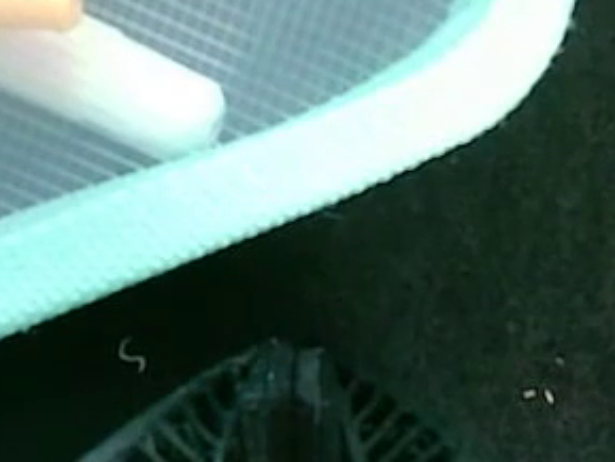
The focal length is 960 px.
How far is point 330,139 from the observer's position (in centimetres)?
11.9

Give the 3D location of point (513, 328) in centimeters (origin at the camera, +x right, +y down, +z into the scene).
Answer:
(2.8, 1.4, 13.1)

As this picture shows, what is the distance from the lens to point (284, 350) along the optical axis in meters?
0.130

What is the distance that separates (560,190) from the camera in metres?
0.130

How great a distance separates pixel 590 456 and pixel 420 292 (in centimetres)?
3.3

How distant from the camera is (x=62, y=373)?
0.442ft

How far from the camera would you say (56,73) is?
0.131 meters

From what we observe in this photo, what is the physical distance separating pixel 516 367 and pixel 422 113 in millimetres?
38

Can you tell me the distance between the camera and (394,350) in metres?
0.132

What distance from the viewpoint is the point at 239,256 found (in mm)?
133

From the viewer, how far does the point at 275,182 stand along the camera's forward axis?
0.120 metres

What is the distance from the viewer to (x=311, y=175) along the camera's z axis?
11.9cm

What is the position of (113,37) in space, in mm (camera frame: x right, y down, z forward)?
(-26, -26, 130)

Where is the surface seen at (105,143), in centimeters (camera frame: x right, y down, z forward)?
(-2.7, -1.2, 13.1)

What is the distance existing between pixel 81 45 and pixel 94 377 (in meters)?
0.045

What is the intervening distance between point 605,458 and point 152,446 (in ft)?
0.207

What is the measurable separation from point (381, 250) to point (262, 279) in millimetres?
17
